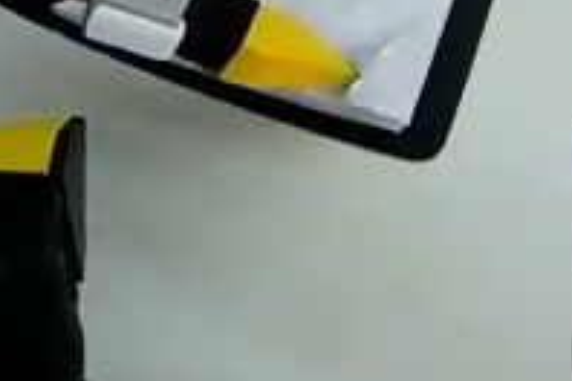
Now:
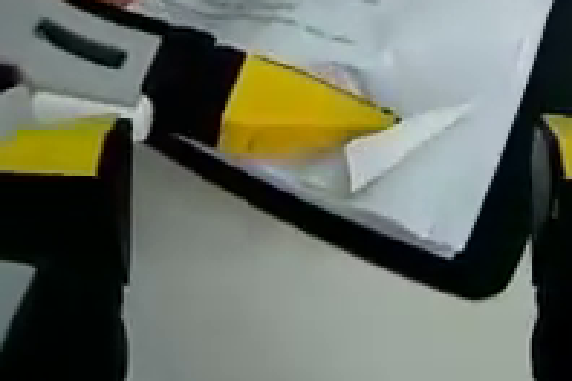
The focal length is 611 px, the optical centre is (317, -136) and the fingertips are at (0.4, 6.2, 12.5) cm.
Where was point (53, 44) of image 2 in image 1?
out of view
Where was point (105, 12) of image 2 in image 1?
out of view
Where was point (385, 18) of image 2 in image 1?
out of view
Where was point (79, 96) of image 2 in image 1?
[135, 13]
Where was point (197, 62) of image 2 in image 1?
[227, 4]
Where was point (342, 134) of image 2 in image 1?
[328, 74]
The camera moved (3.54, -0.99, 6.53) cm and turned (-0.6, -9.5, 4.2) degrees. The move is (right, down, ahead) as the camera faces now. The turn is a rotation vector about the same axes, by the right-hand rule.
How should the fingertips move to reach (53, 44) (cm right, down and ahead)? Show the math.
Match in image 1: out of view, so can't triangulate
Depth by eye ~ 14.6 cm
Right of the camera ~ -7.0 cm
Down from the camera ~ 4.8 cm
Offset = (right, down, depth) - fingertips = (-7.0, 4.8, 14.6) - (0.4, 6.2, 12.5) = (-7.4, -1.4, 2.1) cm
Is that point where the fingertips would close? no
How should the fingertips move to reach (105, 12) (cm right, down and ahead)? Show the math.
Match in image 1: out of view, so can't triangulate
Depth by eye ~ 15.7 cm
Right of the camera ~ -5.8 cm
Down from the camera ~ 4.1 cm
Offset = (right, down, depth) - fingertips = (-5.8, 4.1, 15.7) - (0.4, 6.2, 12.5) = (-6.2, -2.1, 3.2) cm
Is that point where the fingertips would close? no
